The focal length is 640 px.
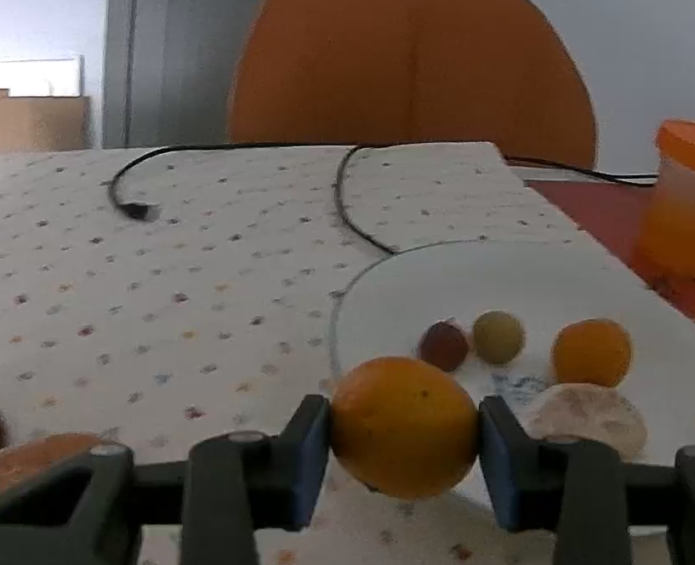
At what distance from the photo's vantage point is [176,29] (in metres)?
1.533

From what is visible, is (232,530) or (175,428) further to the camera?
(175,428)

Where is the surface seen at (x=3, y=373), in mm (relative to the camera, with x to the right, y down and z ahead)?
(-163, 44, 265)

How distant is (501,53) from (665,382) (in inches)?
23.15

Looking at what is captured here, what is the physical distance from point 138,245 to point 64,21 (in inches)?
54.38

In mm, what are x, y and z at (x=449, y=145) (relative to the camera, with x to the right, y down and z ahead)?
(97, -130, 590)

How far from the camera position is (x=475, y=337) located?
31.8 centimetres

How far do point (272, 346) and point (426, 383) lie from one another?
0.179 m

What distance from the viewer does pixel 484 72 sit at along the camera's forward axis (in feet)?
2.537

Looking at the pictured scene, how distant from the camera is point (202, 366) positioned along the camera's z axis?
294 mm

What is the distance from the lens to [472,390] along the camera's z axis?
0.301 m

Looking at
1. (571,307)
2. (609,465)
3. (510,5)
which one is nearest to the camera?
(609,465)

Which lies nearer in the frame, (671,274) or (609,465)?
(609,465)

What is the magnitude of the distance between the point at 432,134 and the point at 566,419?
58.3 centimetres

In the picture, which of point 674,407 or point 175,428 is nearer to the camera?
point 175,428

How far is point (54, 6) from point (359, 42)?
112.2cm

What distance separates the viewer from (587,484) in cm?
8.5

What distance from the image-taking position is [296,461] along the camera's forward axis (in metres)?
0.108

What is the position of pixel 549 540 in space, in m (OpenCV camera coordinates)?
(0.079, 0.105, 0.231)

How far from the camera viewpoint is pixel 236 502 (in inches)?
3.27

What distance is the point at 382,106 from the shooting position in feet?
2.452

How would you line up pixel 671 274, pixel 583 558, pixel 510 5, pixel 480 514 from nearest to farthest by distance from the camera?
pixel 583 558
pixel 480 514
pixel 671 274
pixel 510 5

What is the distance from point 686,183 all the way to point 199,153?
1.280 feet
